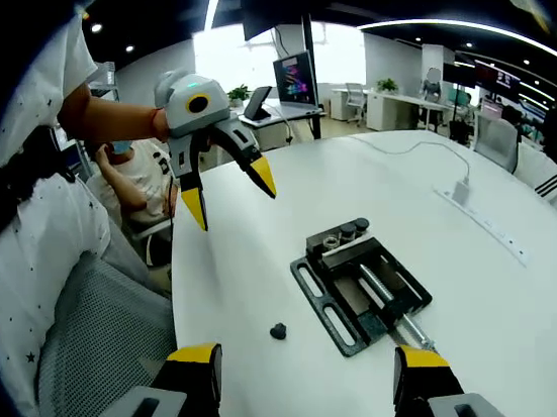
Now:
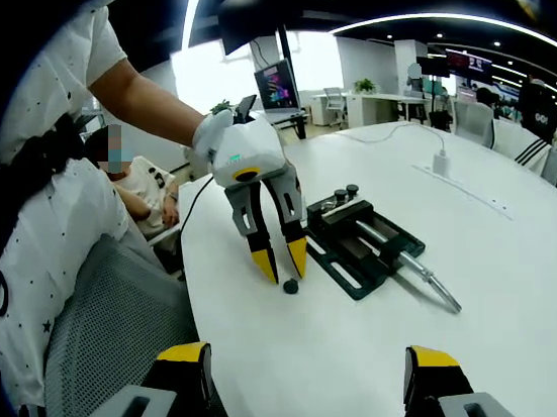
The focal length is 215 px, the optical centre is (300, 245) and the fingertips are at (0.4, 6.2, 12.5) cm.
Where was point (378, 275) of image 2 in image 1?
[374, 334]
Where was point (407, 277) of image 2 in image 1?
[407, 338]
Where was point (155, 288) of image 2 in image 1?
[139, 306]
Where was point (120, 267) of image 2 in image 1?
[101, 287]
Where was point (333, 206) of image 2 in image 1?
[336, 244]
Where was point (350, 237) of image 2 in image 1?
[350, 279]
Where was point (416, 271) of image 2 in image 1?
[417, 339]
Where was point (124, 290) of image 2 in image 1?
[105, 313]
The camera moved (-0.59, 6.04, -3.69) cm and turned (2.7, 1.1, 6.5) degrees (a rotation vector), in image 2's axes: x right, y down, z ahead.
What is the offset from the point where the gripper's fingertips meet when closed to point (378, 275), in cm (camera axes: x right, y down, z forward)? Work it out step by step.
In image 1: (374, 334)
Lens distortion: too large to triangulate
Depth by eye ≈ 23.5 cm
Right of the camera ≈ 8.9 cm
Down from the camera ≈ 3.4 cm
Offset = (right, down, depth) - fingertips = (8.9, 3.4, 23.5) - (0.4, 6.2, 12.5) = (8.5, -2.8, 11.0) cm
Between the fingers? no
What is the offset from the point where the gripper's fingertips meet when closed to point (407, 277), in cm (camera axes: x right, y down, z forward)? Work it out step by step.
In image 1: (407, 338)
Lens distortion: too large to triangulate
Depth by eye ≈ 24.9 cm
Right of the camera ≈ 13.7 cm
Down from the camera ≈ 4.0 cm
Offset = (right, down, depth) - fingertips = (13.7, 4.0, 24.9) - (0.4, 6.2, 12.5) = (13.3, -2.2, 12.4) cm
Between the fingers? no
